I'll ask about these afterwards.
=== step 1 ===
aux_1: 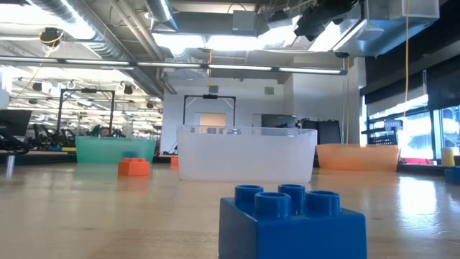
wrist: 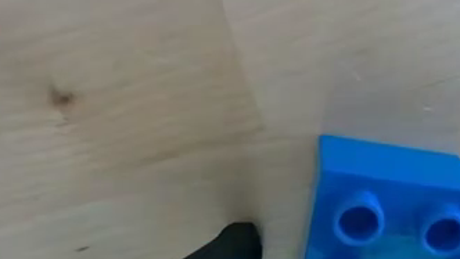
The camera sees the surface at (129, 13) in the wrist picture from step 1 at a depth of 0.095 m.
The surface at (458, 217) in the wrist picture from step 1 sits 0.076 m from the camera.
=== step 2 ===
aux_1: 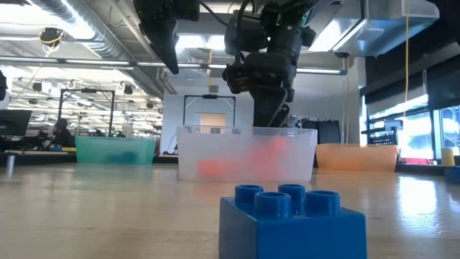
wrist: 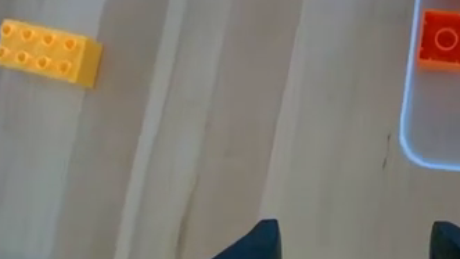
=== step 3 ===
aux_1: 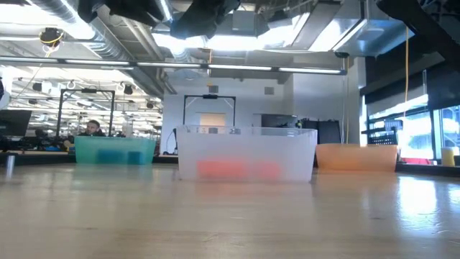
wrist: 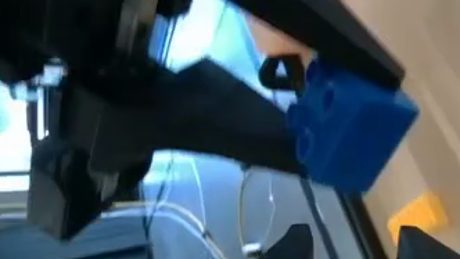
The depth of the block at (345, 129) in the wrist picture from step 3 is 0.122 m.
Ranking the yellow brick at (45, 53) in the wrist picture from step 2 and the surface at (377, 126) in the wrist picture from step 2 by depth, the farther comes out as the yellow brick at (45, 53) in the wrist picture from step 2.
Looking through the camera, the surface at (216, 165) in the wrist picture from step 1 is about 0.104 m away.
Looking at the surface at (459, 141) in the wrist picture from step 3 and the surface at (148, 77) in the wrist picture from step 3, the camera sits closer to the surface at (148, 77) in the wrist picture from step 3.
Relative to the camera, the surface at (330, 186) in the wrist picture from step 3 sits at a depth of 0.131 m.
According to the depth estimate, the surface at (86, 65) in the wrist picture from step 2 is 0.335 m from the camera.
